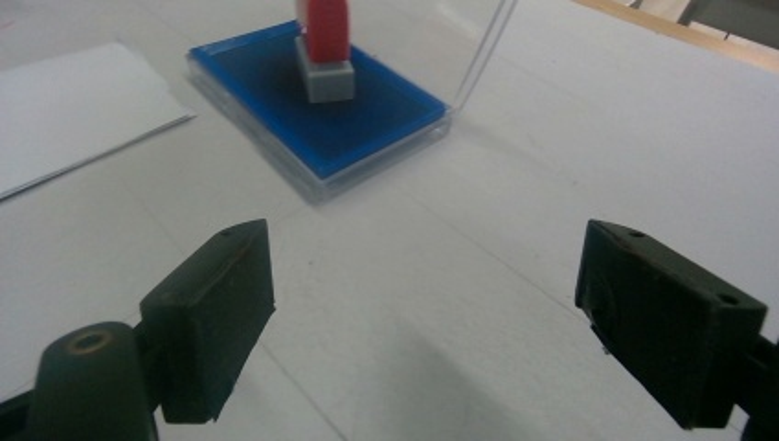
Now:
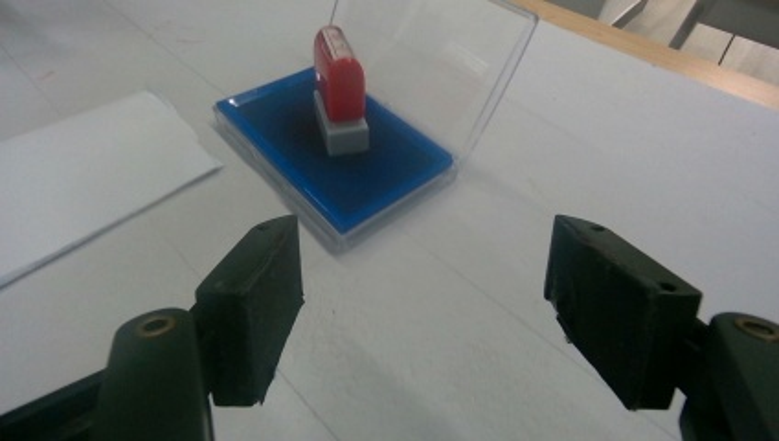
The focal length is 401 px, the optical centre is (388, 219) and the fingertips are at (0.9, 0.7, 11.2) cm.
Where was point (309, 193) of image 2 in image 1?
[287, 139]
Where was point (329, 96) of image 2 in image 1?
[311, 35]
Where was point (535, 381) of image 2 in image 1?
[537, 338]
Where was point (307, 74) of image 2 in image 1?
[291, 26]
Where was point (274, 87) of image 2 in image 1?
[254, 37]
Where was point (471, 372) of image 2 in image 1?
[465, 327]
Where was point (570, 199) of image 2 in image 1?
[574, 156]
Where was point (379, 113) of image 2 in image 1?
[365, 63]
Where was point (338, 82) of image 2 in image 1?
[320, 19]
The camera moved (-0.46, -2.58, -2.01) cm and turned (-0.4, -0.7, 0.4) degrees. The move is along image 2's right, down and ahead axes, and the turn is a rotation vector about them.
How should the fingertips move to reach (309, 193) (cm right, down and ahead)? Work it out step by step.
Same point in image 1: (287, 139)
Lens distortion: small
Corrected for the turn = (287, 139) rotated by (0.4, 0.7, -0.4) degrees = (291, 137)
Disparity in y = 137 - 193 = -56 px
Pixels from centre = 137 - 219 = -82 px
Depth = (focal length * move down - pixels from centre * move ahead) / disparity = (401 * (-2.58) - (-82) * (-2.01)) / (-56) = (-1034.58 - 164.82) / (-56) = -1199.4 / (-56) = 21.4 cm
Right of the camera = (x - centre x) * depth / focal length = (309 - 388) * 21.4 / 401 = -4.2 cm
Down from the camera = (y - centre y) * depth / focal length = (193 - 219) * 21.4 / 401 = -1.4 cm
From the fingertips = (right, down, depth) - fingertips = (-4.2, -1.4, 21.4) - (0.9, 0.7, 11.2) = (-5.1, -2.1, 10.2) cm
Between the fingers? no
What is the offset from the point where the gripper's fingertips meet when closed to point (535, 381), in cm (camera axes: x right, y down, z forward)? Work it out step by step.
Same point in image 1: (537, 338)
Lens distortion: small
Corrected for the turn = (537, 338) rotated by (0.4, 0.7, -0.4) degrees = (543, 334)
Disparity in y = 334 - 381 = -47 px
Pixels from centre = 334 - 219 = 115 px
Depth = (focal length * move down - pixels from centre * move ahead) / disparity = (401 * (-2.58) - 115 * (-2.01)) / (-47) = (-1034.58 - (-231.15)) / (-47) = -803.43 / (-47) = 17.1 cm
Right of the camera = (x - centre x) * depth / focal length = (535 - 388) * 17.1 / 401 = 6.3 cm
Down from the camera = (y - centre y) * depth / focal length = (381 - 219) * 17.1 / 401 = 6.9 cm
From the fingertips = (right, down, depth) - fingertips = (6.3, 6.9, 17.1) - (0.9, 0.7, 11.2) = (5.4, 6.2, 5.9) cm
Between the fingers? no
